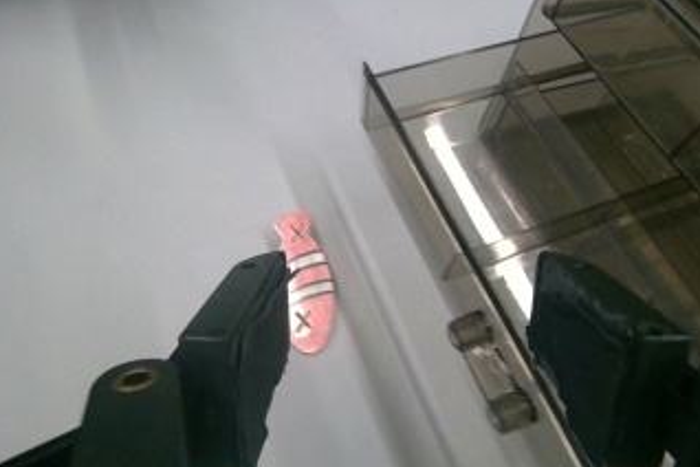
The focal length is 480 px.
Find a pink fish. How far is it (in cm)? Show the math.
Location: (311, 305)
Opposite edges: (298, 211), (317, 349)
Span in the image = √((317 − 298)² + (349 − 211)²) = 139 px
Real span ≈ 5.6 cm
Depth = focal length × real span / span in the image = 480 × 5.6 / 139 = 19.3 cm
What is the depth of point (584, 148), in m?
0.18
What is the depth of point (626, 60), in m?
0.16
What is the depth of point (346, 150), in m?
0.23
